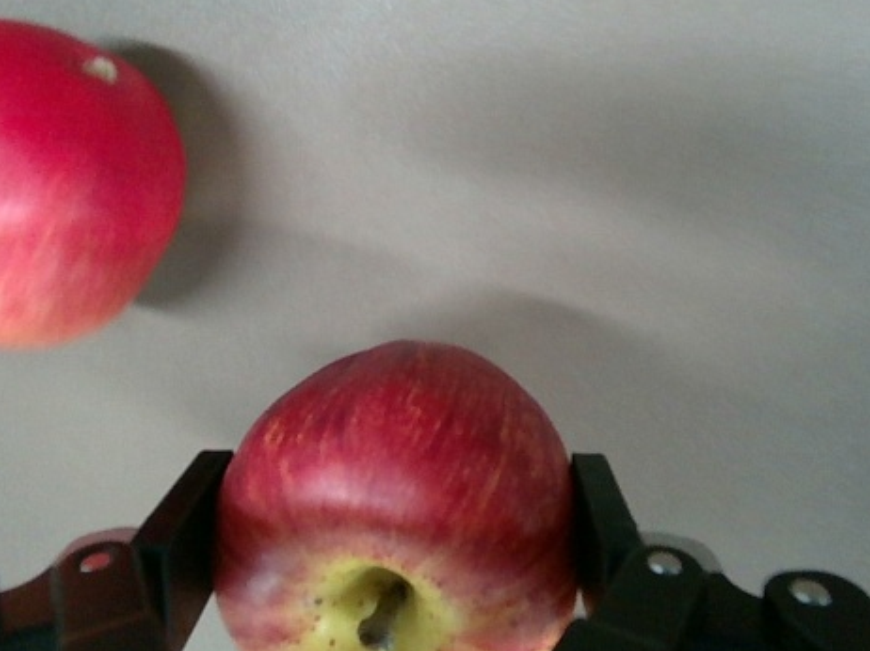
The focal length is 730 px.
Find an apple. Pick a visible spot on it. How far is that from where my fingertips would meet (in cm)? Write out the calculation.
Where the fingertips would meet: at (400, 505), depth ≈ 16.4 cm
Apple: at (392, 533), depth ≈ 11.9 cm
Forward = object depth − fingertip depth = 11.9 − 16.4 = -4.5 cm
Right of the fingertips ≈ 0.1 cm
Down from the fingertips ≈ -1.3 cm
Total distance = √(forward² + right² + down²) = √((-4.5)² + 0.1² + (-1.3)²) = 4.7 cm
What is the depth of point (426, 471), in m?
0.12
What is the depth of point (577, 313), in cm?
20.7
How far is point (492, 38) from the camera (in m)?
0.19
